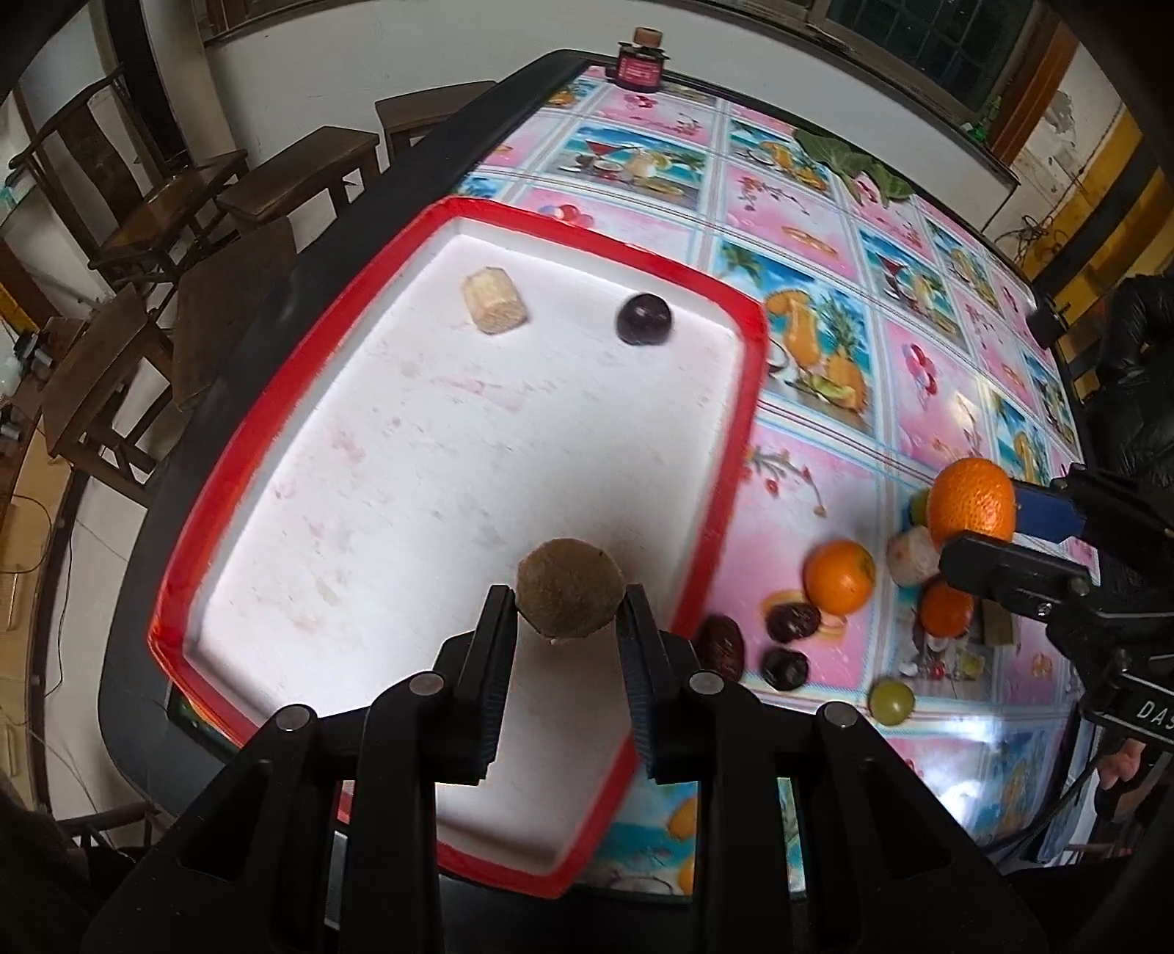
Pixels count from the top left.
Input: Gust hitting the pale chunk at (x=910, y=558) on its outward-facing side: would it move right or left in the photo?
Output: left
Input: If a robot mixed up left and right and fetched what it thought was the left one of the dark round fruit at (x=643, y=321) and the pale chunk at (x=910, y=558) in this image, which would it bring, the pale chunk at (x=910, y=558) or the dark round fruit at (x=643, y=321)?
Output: the pale chunk
